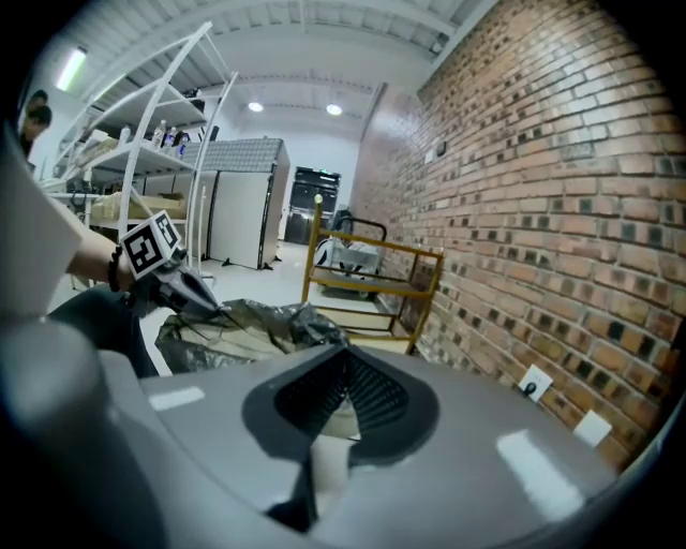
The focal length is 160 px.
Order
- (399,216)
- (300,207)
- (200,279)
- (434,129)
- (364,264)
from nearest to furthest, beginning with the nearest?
(200,279)
(434,129)
(399,216)
(364,264)
(300,207)

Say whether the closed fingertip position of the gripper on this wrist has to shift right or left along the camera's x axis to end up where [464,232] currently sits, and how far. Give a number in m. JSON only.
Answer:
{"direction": "right", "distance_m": 0.595}

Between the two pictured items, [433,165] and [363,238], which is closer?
[363,238]

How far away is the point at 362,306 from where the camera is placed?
5.474 ft

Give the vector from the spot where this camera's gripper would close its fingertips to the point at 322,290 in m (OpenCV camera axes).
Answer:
(-0.264, 0.215, 1.771)

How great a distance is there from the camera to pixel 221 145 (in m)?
1.642

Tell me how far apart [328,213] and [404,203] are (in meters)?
4.101

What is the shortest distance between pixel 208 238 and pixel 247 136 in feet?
16.442

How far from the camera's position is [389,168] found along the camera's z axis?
73.25 inches

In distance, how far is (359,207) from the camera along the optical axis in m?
3.418

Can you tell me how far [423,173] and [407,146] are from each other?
23.33 inches

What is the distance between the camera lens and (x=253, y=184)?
71.32 inches

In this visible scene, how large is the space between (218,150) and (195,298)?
2.765 m

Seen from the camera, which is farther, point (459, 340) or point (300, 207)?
point (300, 207)

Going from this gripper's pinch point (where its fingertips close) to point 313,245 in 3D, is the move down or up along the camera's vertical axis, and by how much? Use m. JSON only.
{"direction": "up", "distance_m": 0.151}

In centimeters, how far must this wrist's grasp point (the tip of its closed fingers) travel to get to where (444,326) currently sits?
83.3

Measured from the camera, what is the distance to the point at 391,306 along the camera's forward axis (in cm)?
132.6

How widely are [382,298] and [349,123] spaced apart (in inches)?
234.38

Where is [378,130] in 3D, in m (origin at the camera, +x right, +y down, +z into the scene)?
(0.686, -2.784, 2.669)

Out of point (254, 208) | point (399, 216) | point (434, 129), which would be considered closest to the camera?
point (434, 129)

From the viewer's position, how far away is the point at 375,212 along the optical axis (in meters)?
2.209

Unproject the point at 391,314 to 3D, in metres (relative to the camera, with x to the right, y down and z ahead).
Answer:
(0.334, 0.340, 1.109)

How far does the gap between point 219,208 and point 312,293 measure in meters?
1.801

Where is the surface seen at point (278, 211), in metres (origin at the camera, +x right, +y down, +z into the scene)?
(-1.051, -0.872, 2.359)

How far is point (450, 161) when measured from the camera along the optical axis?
78.2 centimetres

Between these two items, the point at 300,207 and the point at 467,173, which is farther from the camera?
the point at 300,207

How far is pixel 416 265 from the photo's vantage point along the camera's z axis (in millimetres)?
1015
